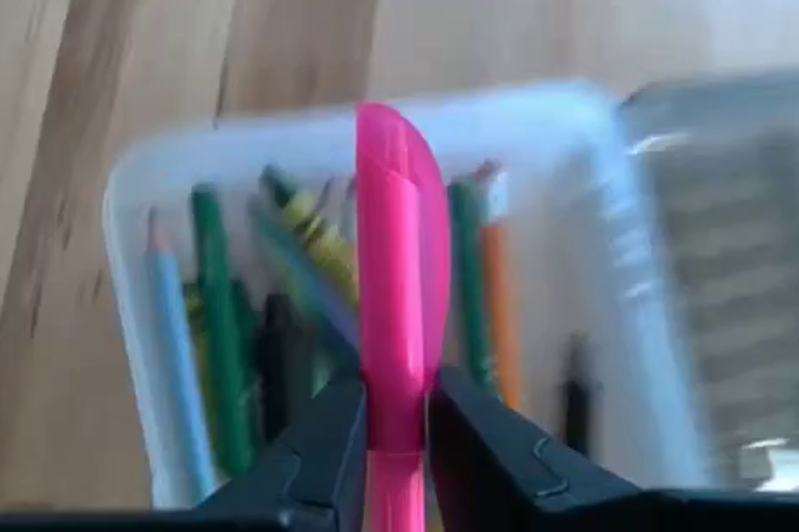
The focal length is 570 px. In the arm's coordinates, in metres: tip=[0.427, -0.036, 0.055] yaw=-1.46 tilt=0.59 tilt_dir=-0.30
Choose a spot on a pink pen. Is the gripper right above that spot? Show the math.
Pink pen: pixel (394, 239)
Where the gripper would land: (394, 386)
Offset right in the image ≈ -0.005 m
Offset up in the image ≈ 0.026 m
Image right, in the arm's axes = (cos(yaw), sin(yaw)) = (cos(-1.46), sin(-1.46)) = (0.111, -0.994)
Image up, in the arm's axes = (-sin(yaw), cos(yaw)) = (0.994, 0.111)
Move = offset right * image right + offset up * image up = -0.005 * (0.111, -0.994) + 0.026 * (0.994, 0.111) = (0.025, 0.008) m
New position = tip + move = (0.427, -0.036) + (0.025, 0.008) = (0.452, -0.028) m
Length of the move = sqrt(0.025^2 + 0.008^2) = 0.026 m
Lined up (within 0.02 m)? 0.026 >= 0.02, so no
